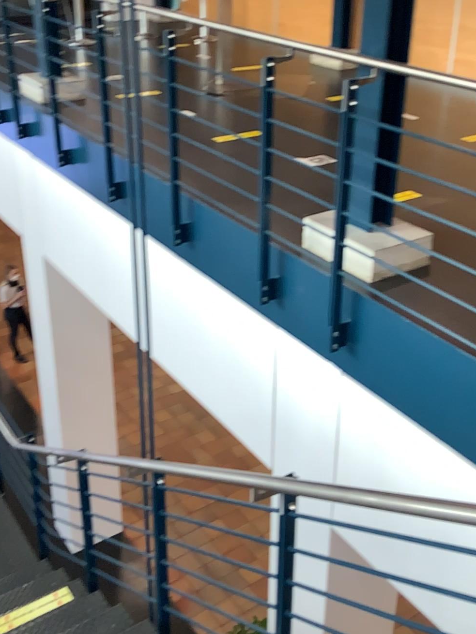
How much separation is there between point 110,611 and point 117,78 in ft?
8.17

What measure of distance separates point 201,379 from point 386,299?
1.79 metres

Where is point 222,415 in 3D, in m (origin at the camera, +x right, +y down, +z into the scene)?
(-0.09, 0.59, 4.65)

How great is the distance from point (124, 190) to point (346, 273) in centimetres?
103

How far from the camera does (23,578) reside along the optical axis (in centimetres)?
472

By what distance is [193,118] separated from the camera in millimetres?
3861

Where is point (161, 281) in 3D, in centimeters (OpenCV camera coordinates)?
(-47, -22, 468)

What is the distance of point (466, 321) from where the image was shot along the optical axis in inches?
120

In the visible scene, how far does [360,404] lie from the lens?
3.45m

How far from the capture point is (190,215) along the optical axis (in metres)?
4.31

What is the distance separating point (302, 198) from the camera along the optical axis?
128 inches

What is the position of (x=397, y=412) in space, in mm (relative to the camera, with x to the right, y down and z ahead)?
(671, 399, 3243)

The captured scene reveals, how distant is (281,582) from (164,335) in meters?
2.40

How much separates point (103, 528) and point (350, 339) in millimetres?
1625

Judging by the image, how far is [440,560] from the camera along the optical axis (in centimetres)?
314

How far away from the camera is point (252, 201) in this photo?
3.60 metres

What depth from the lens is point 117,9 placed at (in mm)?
2525
